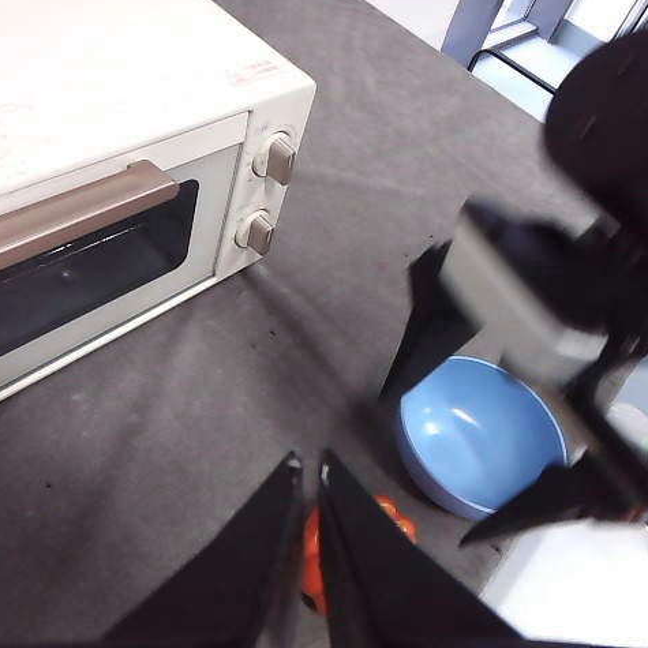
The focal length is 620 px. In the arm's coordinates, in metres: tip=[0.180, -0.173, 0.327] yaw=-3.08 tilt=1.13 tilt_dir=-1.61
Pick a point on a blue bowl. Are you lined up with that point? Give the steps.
Blue bowl: at (479, 437)
Where the gripper would land if lowered vertically: below the picture
Offset right in the picture ≈ 0.208 m
Offset up in the picture ≈ 0.219 m
Picture right, in the arm's axes = (cos(yaw), sin(yaw)) = (cos(-3.08), sin(-3.08)) = (-0.998, -0.062)
Picture up, in the arm's axes = (-sin(yaw), cos(yaw)) = (0.062, -0.998)
Move = offset right * picture right + offset up * picture up = 0.208 * (-0.998, -0.062) + 0.219 * (0.062, -0.998) = (-0.194, -0.231) m
New position = tip + move = (0.180, -0.173) + (-0.194, -0.231) = (-0.014, -0.404) m
Length of the move = sqrt((-0.194)^2 + (-0.231)^2) = 0.302 m
Lined up (within 0.02 m)? 0.302 >= 0.02, so no
